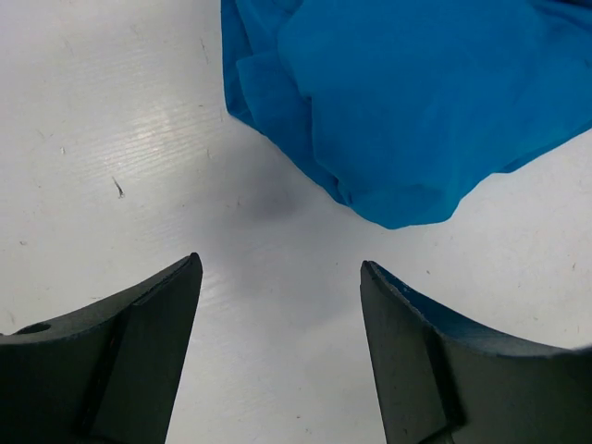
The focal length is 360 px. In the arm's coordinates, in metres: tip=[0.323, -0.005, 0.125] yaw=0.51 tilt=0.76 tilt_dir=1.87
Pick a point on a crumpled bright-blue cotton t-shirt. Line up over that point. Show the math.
Crumpled bright-blue cotton t-shirt: pixel (416, 102)
Going straight down, the gripper lands at: (255, 226)
Error right in the image ~ 0.080 m
Error up in the image ~ 0.078 m
Image right, in the arm's axes = (cos(yaw), sin(yaw)) = (cos(0.51), sin(0.51)) = (0.873, 0.488)
Image up, in the arm's axes = (-sin(yaw), cos(yaw)) = (-0.488, 0.873)
Move = error right * image right + error up * image up = 0.080 * (0.873, 0.488) + 0.078 * (-0.488, 0.873) = (0.032, 0.107) m
Target = tip + move = (0.323, -0.005) + (0.032, 0.107) = (0.355, 0.102) m
Length of the move = sqrt(0.032**2 + 0.107**2) = 0.112 m
Lined up to begin with (within 0.02 m)? 0.112 >= 0.02, so no
